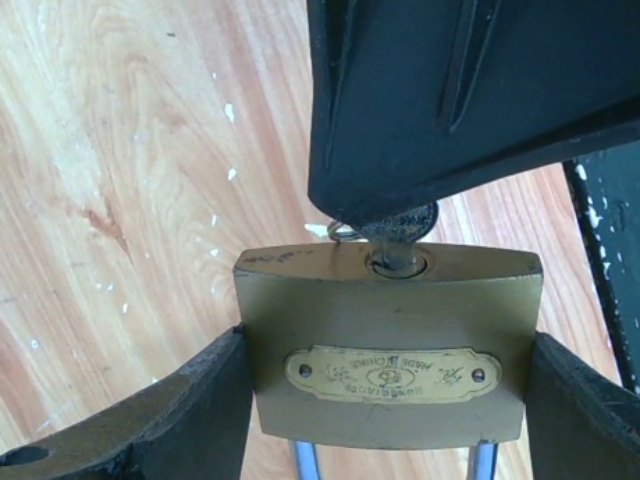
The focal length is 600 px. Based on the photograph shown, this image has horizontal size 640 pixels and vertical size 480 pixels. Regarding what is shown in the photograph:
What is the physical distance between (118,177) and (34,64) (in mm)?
54

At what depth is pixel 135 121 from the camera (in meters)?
0.265

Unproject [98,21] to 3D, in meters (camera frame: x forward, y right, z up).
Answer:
(0.260, -0.088, 0.088)

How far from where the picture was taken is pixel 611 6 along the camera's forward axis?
7.1cm

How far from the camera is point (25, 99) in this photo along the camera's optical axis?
26.2cm

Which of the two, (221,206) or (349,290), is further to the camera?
(221,206)

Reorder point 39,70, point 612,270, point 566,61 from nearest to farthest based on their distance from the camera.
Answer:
1. point 566,61
2. point 39,70
3. point 612,270

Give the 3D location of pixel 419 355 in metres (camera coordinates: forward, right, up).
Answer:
(0.130, 0.022, -0.026)

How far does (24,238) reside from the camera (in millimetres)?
268

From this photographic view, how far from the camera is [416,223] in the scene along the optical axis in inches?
4.81

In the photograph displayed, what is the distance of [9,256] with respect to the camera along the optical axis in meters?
0.268

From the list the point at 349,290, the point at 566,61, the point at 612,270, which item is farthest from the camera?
the point at 612,270

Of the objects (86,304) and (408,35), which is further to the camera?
(86,304)

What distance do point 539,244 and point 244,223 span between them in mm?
139

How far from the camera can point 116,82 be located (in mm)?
263

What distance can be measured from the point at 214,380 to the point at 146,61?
18.9 cm

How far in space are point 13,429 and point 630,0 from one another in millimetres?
290

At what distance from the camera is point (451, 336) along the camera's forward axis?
5.03 inches

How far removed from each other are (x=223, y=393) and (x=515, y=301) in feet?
0.203

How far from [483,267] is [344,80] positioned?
0.051 m

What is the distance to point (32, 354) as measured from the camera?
0.896 feet

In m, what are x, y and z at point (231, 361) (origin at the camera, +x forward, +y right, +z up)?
(0.122, -0.017, -0.024)
